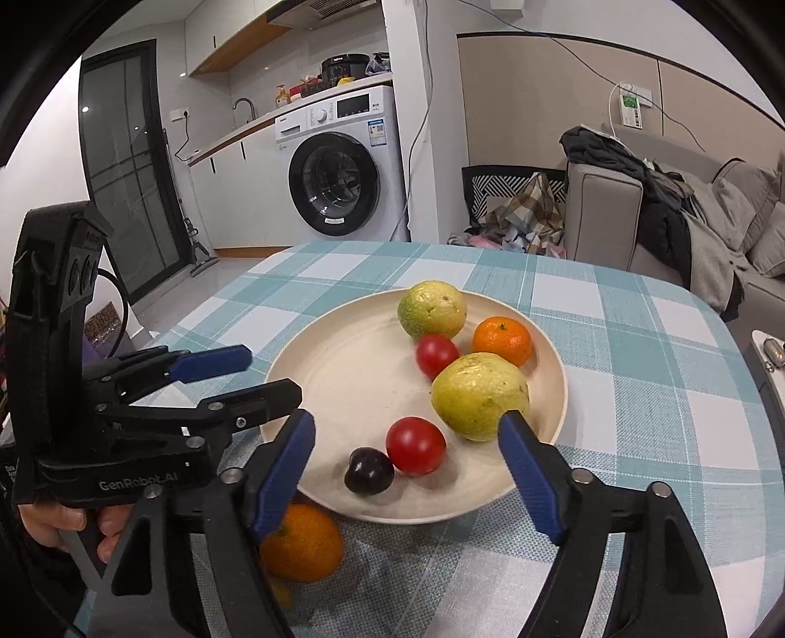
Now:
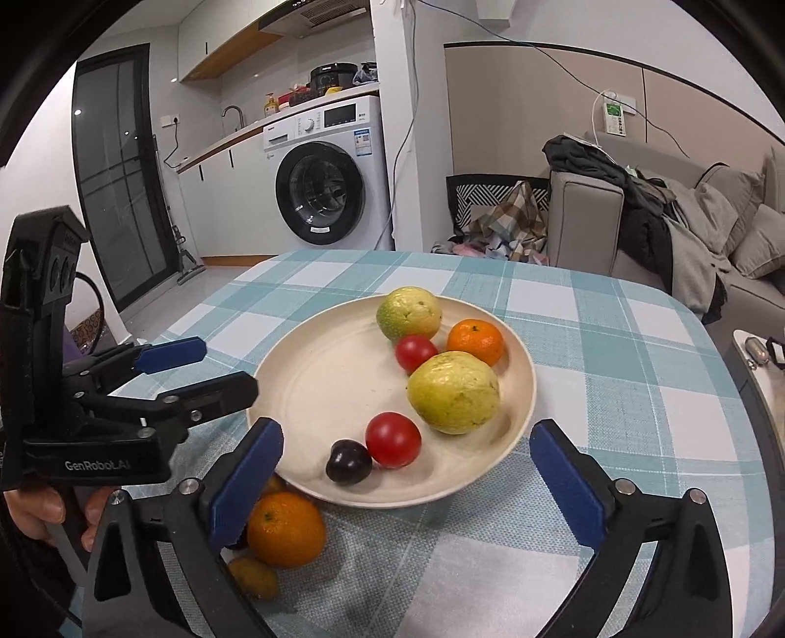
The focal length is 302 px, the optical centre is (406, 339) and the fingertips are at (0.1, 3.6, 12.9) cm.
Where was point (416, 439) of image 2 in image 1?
[440, 445]
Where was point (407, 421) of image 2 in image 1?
[431, 426]
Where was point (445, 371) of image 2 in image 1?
[472, 375]
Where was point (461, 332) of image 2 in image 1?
[488, 331]
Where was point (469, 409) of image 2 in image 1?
[498, 416]
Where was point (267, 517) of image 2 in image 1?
[281, 532]
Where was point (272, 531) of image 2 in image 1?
[287, 546]
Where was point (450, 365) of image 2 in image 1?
[477, 369]
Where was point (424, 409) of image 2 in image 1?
[449, 415]
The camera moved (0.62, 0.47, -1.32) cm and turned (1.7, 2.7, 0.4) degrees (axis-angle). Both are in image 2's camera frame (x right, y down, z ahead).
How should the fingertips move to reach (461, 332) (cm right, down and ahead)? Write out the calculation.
In image 1: (488, 331)
Lens distortion: too large to triangulate
Estimated depth ≈ 20.8 cm
Right of the camera = (x - centre x) · depth / focal length = (461 - 406) · 20.8 / 302 = 3.8 cm
Down from the camera = (y - centre y) · depth / focal length = (332 - 339) · 20.8 / 302 = -0.5 cm
Offset = (right, down, depth) - fingertips = (3.8, -0.5, 20.8) - (0.1, 3.6, 12.9) = (3.7, -4.1, 7.9) cm
Would closing now pinch that exact spot? no
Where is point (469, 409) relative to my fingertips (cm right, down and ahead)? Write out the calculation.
In image 1: (498, 416)
Lens distortion: too large to triangulate
Estimated depth ≈ 15.1 cm
Right of the camera = (x - centre x) · depth / focal length = (469 - 406) · 15.1 / 302 = 3.1 cm
Down from the camera = (y - centre y) · depth / focal length = (409 - 339) · 15.1 / 302 = 3.5 cm
Offset = (right, down, depth) - fingertips = (3.1, 3.5, 15.1) - (0.1, 3.6, 12.9) = (3.0, -0.1, 2.2) cm
Would closing now pinch that exact spot? no
